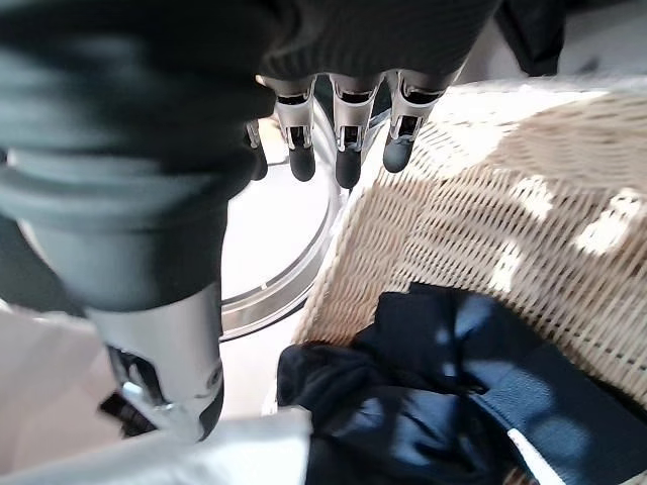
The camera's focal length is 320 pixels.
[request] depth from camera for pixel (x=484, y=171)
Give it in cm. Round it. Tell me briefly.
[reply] The estimated depth of pixel (x=484, y=171) from the camera is 25 centimetres.
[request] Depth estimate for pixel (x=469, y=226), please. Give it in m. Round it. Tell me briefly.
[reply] Pixel (x=469, y=226) has a depth from the camera of 0.25 metres.
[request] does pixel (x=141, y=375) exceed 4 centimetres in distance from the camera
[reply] yes
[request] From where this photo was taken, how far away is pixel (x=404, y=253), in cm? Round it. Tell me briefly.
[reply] The distance between the lens and pixel (x=404, y=253) is 29 centimetres.
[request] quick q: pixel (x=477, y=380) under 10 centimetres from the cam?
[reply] no
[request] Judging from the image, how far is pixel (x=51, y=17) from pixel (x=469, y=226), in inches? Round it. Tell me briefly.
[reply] The estimated distance from pixel (x=469, y=226) to pixel (x=51, y=17) is 11 inches.
